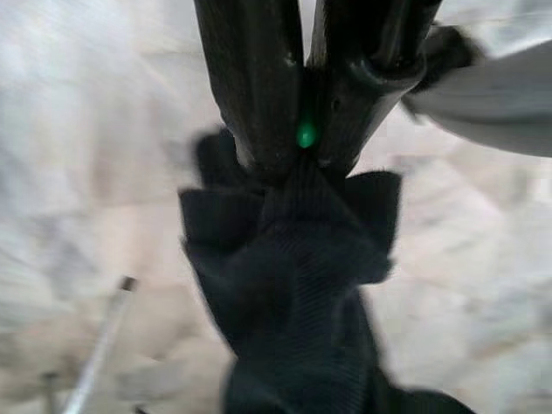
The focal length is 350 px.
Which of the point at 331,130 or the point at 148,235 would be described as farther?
the point at 148,235

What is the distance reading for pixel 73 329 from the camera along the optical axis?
0.893 metres

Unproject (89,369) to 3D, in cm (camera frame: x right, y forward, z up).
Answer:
(-41.2, 74.9, -36.0)

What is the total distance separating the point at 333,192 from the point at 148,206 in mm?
765

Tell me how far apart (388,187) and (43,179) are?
2.701 feet

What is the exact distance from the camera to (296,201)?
0.261 ft

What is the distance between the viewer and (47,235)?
2.515ft

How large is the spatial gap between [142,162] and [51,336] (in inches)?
21.60

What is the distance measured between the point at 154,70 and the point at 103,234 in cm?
39.0

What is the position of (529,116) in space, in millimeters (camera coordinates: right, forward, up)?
(150, 204, 54)

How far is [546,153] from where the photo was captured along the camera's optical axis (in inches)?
9.16

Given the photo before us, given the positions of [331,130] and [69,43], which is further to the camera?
[69,43]

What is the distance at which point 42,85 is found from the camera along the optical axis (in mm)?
616

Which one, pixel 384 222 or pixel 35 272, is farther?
pixel 35 272

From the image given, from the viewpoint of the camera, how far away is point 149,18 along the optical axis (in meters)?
0.596

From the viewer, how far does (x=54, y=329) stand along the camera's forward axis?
0.879m

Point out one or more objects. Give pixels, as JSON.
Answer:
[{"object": "shirt", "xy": [293, 286]}]

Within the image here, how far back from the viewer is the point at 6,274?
2.571ft
